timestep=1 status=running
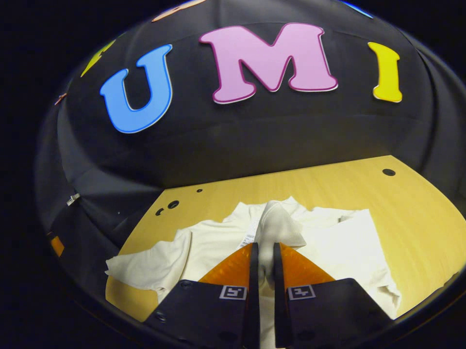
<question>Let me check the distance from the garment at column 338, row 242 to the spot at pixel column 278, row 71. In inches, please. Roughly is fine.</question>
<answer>20in</answer>
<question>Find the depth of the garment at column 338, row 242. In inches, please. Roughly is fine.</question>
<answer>9in</answer>
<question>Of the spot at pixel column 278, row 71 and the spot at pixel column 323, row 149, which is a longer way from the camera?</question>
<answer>the spot at pixel column 323, row 149</answer>
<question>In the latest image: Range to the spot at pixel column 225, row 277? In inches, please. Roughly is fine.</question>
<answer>3in</answer>
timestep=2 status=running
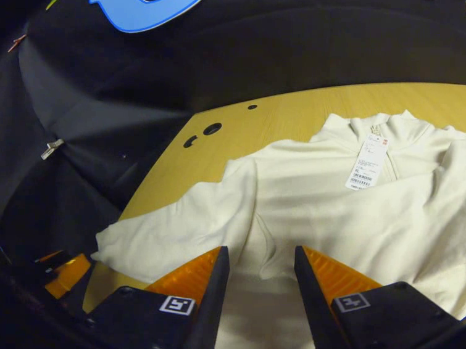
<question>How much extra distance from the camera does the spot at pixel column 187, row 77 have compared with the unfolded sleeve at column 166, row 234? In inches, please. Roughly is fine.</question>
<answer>6in</answer>
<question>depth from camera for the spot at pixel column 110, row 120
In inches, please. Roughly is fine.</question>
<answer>21in</answer>
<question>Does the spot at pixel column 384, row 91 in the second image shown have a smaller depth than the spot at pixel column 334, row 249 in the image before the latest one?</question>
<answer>no</answer>
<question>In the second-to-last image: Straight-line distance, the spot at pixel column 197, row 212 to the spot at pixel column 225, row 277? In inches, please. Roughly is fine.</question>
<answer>18in</answer>
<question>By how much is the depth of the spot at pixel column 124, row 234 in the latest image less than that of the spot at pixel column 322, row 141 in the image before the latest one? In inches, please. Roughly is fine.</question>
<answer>5in</answer>
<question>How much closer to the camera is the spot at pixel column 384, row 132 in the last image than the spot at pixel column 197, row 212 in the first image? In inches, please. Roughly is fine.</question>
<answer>10in</answer>
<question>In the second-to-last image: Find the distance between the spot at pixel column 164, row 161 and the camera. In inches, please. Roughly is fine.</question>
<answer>22in</answer>
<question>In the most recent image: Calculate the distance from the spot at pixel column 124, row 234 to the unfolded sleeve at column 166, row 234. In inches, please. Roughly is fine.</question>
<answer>5in</answer>
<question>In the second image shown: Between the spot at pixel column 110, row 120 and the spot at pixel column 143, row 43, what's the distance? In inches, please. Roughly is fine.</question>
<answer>12in</answer>
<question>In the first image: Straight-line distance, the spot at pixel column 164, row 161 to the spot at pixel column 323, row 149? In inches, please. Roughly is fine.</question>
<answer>24in</answer>
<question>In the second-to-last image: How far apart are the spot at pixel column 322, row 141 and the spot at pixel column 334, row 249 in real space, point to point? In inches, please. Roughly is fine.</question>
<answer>16in</answer>
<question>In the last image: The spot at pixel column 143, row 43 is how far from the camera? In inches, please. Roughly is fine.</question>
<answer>13in</answer>
